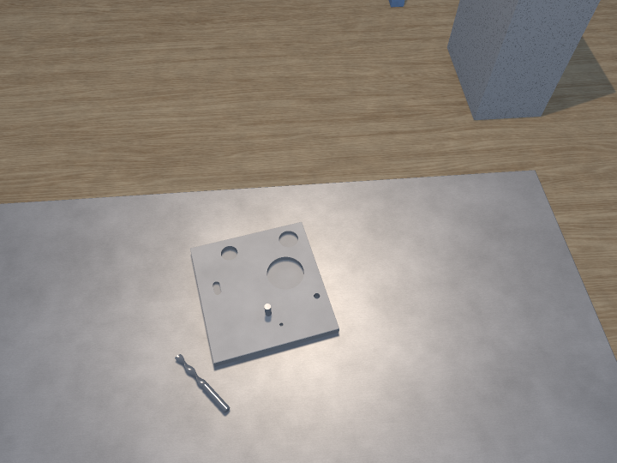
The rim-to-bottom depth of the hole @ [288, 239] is 0.6 centimeters.
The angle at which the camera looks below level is 56°.
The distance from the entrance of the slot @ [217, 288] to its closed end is 0.4 centimeters.
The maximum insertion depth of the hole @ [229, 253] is 0.7 centimeters.
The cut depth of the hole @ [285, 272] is 0.7 centimeters.
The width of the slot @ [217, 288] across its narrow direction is 0.8 centimeters.
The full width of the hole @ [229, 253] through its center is 2.0 centimeters.
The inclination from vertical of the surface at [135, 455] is 90°.
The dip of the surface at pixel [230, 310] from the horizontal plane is 0°.
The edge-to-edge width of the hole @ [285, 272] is 4.4 centimeters.
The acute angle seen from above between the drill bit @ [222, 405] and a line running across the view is 44°.
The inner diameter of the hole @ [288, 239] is 2.4 centimeters.
